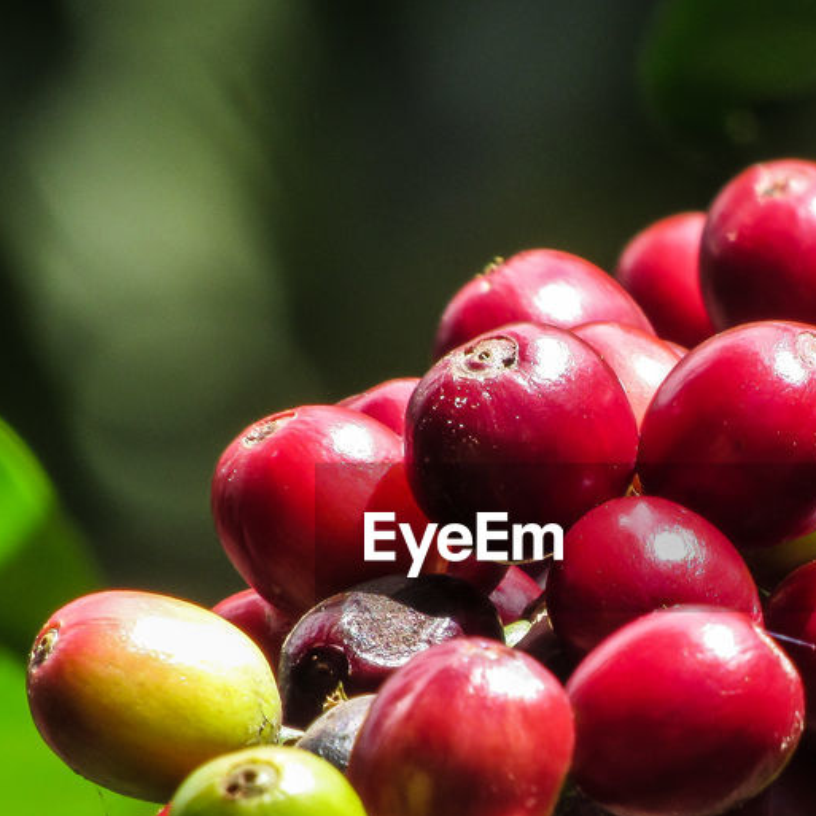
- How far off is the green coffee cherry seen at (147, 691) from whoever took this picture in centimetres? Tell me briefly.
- Its depth is about 17.0 cm.
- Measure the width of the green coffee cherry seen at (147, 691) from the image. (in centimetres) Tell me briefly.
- About 1.2 cm, judging by the image.
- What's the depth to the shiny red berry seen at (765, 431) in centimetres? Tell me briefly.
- Approximately 17.7 cm.
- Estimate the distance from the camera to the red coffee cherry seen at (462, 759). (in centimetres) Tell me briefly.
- It's 16.1 cm away.
